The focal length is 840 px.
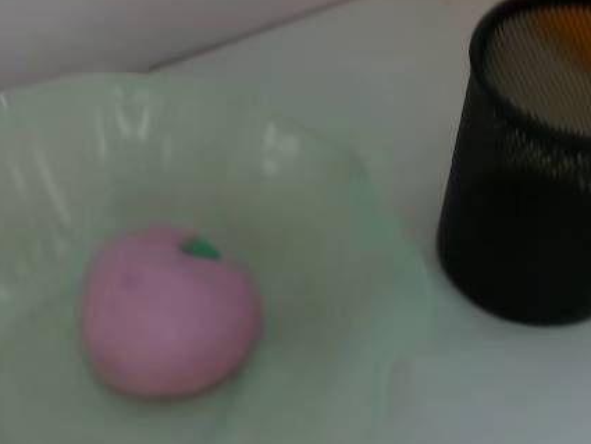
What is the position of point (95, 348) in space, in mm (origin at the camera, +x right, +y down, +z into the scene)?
(-70, 44, 298)

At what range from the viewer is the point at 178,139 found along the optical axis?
351 mm

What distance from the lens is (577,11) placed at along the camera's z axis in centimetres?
31.1

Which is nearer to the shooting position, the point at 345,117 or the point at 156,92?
the point at 156,92

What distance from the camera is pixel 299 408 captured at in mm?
302

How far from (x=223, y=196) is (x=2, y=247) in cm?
8.9

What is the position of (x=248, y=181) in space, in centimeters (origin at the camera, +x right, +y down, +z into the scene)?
(-1.9, -1.7, 34.7)

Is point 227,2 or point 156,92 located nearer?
point 156,92

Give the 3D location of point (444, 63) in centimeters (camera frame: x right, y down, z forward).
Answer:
(7.7, -8.3, 44.0)

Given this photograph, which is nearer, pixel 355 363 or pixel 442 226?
pixel 355 363

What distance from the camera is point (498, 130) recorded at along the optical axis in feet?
0.913

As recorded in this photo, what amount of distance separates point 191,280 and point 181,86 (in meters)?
0.091

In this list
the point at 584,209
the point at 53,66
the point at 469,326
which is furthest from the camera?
the point at 53,66

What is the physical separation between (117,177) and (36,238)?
1.58 inches

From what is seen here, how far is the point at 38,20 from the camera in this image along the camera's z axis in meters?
0.383

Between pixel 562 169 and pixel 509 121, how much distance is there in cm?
2.3

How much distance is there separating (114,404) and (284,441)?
6.4 cm

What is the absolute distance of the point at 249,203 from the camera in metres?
0.348

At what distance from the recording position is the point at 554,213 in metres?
0.289

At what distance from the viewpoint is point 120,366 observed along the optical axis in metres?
0.292

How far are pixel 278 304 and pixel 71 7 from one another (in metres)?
0.168

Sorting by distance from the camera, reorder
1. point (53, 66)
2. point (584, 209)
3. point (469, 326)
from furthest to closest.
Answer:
1. point (53, 66)
2. point (469, 326)
3. point (584, 209)

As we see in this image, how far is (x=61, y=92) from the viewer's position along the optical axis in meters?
0.338
